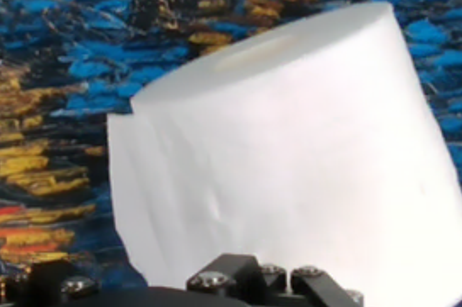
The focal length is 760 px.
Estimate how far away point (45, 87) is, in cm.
37.0
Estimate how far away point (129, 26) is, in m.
0.365
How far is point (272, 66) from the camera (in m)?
0.271
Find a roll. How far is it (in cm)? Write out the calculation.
Location: (281, 161)
Edge pixels: (132, 262), (441, 140)
Span in the image = sqrt((441 - 132)^2 + (262 - 140)^2) = 332 px
True span ≈ 12.7 cm
Depth = focal length * true span / span in the image = 760 * 12.7 / 332 = 29.1 cm
